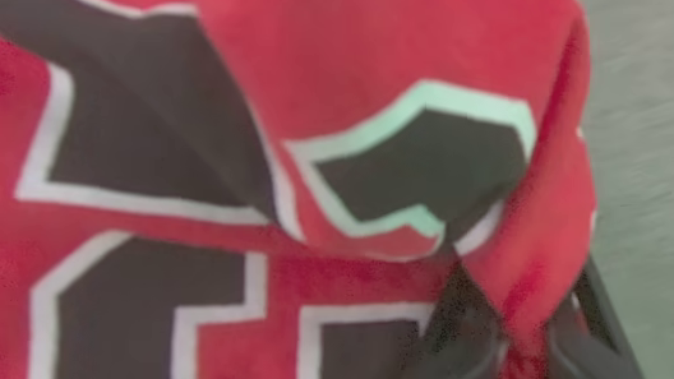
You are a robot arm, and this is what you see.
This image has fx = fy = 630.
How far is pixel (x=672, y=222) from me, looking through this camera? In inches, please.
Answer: Its depth is about 5.1 in.
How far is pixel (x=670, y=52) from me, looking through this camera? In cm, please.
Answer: That's 13.4 cm.
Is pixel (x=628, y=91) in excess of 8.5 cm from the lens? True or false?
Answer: true
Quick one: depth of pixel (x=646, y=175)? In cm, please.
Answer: It's roughly 13.4 cm from the lens.
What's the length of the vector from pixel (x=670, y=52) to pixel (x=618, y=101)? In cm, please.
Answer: About 1.7 cm.
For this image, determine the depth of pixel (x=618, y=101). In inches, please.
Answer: 5.5 in or so.
